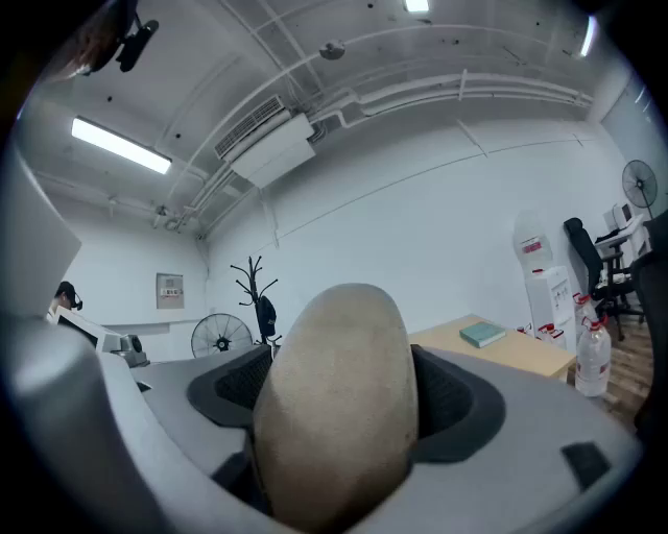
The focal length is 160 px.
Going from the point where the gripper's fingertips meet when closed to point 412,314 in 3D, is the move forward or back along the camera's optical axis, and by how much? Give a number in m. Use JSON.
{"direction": "forward", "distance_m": 1.241}

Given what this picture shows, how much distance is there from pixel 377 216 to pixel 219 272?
2.79 m

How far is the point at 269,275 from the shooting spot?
6.685ft

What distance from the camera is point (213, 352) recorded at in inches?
65.45

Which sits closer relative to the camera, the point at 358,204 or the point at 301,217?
the point at 358,204

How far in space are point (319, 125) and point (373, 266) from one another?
6.904 feet

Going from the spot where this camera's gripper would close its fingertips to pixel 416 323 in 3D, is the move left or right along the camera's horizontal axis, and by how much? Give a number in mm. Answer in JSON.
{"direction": "right", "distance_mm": 755}

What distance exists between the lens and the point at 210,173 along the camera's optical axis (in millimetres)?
1863

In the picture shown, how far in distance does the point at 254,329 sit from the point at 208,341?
0.67 metres

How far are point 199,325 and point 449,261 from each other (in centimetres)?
303.3

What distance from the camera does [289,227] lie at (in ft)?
6.59

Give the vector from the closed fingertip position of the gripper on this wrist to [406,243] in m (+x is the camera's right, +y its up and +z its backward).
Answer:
(0.692, 0.292, -1.340)

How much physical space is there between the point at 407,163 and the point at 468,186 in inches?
27.94

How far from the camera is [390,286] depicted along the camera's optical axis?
4.782 ft

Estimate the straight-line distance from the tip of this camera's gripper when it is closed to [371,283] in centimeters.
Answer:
147.2

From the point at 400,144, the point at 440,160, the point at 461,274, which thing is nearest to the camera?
the point at 461,274

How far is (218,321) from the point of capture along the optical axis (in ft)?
6.13

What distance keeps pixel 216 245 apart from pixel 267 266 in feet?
5.12

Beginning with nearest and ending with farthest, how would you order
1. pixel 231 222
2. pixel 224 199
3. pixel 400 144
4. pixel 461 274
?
1. pixel 461 274
2. pixel 400 144
3. pixel 224 199
4. pixel 231 222

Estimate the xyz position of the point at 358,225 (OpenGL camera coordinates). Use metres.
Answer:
(0.244, 0.456, -1.655)

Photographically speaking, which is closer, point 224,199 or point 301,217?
point 301,217

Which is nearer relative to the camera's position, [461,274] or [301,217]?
[461,274]

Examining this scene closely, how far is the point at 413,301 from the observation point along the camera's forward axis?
1360mm

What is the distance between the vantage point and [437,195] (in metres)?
1.37

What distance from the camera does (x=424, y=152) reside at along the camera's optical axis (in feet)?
4.77

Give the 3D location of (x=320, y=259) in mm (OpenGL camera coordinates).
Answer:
(-168, 101, -1775)

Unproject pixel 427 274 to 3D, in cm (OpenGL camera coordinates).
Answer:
(84.6, -6.2, -134.2)
